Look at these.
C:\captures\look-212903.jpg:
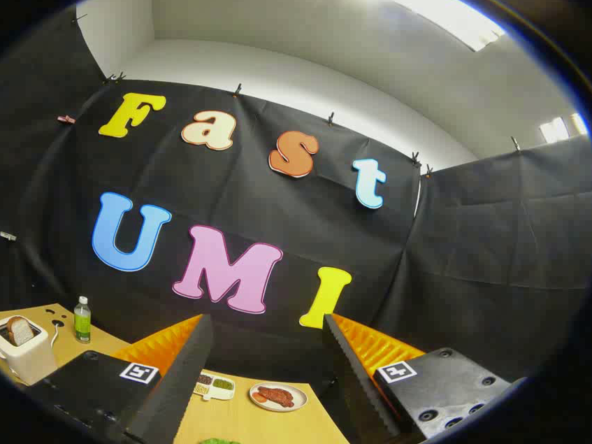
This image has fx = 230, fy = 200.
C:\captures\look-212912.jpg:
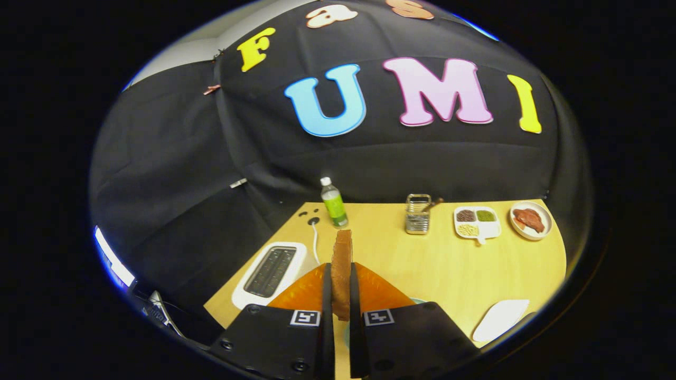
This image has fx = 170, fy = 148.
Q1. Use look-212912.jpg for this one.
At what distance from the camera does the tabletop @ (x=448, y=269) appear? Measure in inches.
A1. 12.9 in

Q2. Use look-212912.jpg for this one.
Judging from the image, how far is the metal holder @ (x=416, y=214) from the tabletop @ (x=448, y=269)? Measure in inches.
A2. 8.2 in

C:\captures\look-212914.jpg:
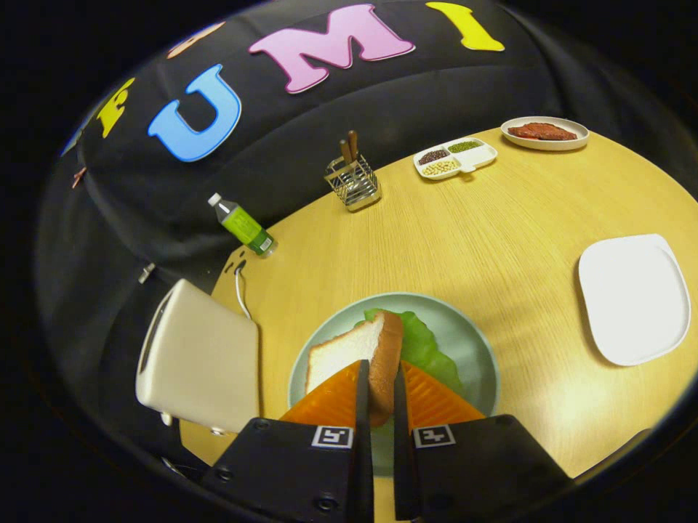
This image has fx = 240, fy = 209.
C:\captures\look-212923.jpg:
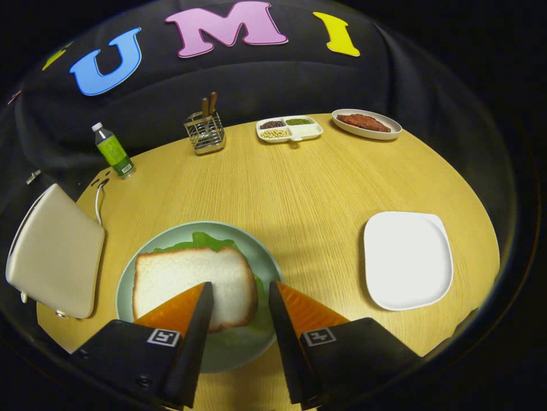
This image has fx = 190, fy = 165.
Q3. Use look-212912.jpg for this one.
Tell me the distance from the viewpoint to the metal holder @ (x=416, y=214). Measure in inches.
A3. 18.6 in

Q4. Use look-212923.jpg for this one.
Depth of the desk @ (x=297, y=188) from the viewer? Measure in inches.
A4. 11.4 in

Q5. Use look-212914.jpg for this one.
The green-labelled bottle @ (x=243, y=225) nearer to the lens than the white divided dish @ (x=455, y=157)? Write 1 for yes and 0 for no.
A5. 0

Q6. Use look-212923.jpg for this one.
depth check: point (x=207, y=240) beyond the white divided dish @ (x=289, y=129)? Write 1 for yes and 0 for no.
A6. 0

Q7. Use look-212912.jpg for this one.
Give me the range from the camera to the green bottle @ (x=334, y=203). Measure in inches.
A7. 21.9 in

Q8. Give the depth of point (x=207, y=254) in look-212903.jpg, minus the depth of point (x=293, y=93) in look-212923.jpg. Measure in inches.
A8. 9.7 in

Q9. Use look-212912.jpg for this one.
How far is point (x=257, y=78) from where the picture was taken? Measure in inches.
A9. 22.2 in

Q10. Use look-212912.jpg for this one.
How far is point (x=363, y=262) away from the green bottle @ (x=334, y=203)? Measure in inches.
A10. 9.1 in

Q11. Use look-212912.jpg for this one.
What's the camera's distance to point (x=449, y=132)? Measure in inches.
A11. 18.1 in

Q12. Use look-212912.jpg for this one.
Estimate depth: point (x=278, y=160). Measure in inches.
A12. 31.6 in

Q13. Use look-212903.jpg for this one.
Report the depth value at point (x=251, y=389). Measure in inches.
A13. 21.2 in

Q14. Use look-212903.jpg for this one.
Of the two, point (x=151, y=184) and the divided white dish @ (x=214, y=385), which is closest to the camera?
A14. The divided white dish @ (x=214, y=385)

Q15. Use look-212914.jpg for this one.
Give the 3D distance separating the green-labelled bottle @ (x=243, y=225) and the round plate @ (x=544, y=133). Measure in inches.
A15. 26.2 in

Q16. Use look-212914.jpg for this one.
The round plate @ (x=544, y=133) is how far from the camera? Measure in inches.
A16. 10.6 in

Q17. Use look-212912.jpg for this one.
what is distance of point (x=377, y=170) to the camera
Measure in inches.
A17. 25.5 in

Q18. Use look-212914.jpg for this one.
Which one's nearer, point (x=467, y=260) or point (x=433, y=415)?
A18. Point (x=433, y=415)

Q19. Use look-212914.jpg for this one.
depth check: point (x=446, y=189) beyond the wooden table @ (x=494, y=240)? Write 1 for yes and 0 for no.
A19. 1

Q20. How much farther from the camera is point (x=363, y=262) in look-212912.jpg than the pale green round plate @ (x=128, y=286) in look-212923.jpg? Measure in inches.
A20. 11.2 in

